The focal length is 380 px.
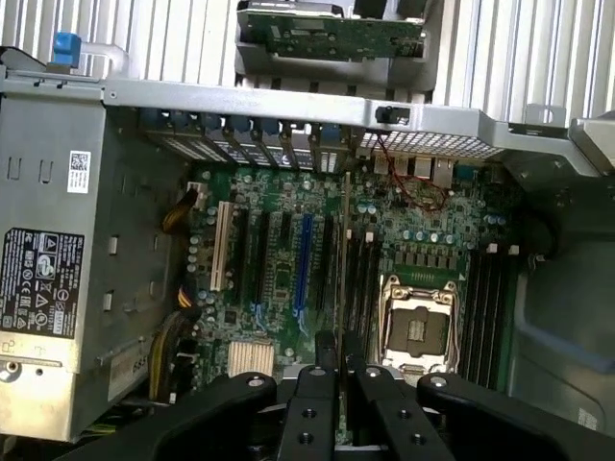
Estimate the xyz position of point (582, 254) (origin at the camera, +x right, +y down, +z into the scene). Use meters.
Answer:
(0.205, 0.014, 0.278)

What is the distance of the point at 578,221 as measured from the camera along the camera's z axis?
0.933 ft

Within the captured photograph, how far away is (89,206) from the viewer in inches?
9.00

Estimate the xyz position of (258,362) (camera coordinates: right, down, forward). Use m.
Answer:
(-0.047, 0.124, 0.366)

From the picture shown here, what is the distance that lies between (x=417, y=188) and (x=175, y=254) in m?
0.24

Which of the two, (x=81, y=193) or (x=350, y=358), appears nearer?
(x=350, y=358)

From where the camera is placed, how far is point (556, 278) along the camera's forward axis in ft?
1.02

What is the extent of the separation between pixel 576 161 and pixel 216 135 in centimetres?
23.5

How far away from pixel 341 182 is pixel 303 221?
5.3cm

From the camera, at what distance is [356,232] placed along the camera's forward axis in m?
0.36

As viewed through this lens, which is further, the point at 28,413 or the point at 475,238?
the point at 475,238

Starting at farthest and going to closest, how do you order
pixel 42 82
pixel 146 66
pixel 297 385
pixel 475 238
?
pixel 146 66 → pixel 475 238 → pixel 42 82 → pixel 297 385

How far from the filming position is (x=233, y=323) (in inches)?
14.69

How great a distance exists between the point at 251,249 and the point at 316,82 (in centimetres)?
18.4

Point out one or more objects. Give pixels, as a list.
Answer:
- ram [343,250]

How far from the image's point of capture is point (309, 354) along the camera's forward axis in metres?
0.37

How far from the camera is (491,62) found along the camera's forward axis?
0.38 m

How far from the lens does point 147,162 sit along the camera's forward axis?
28.8 cm
